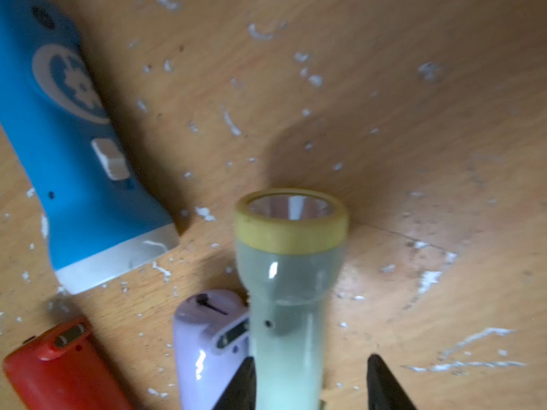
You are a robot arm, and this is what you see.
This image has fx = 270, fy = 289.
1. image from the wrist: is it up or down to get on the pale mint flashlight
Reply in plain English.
Should be up.
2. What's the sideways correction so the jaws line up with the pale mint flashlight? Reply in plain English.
Should be 0.3 cm left.
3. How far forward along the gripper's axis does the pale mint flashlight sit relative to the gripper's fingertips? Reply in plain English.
It's 1.2 cm.
